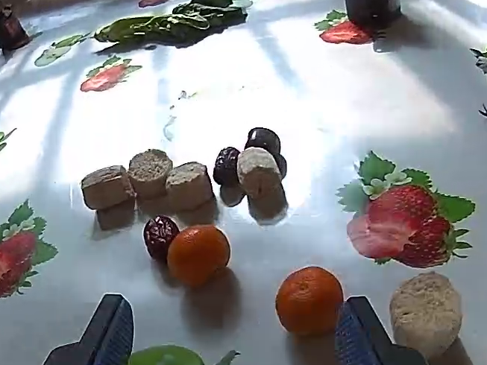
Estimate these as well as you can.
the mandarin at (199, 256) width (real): 3.5 cm
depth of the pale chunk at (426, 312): 16.5 cm
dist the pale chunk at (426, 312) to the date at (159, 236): 14.9 cm
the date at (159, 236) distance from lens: 25.4 cm
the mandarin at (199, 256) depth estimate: 22.8 cm
